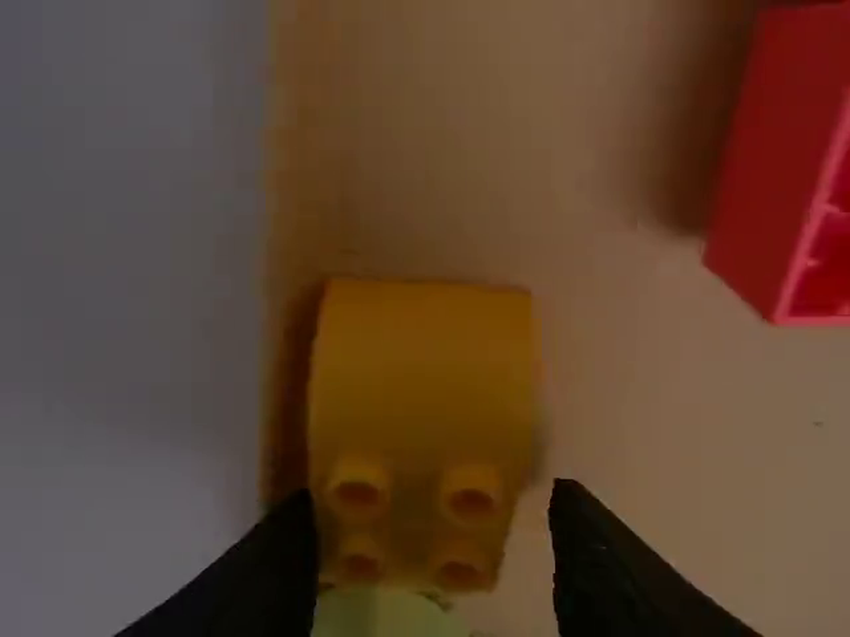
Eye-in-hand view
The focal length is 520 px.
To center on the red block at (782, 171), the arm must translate right.
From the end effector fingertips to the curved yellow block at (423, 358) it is 34 millimetres.
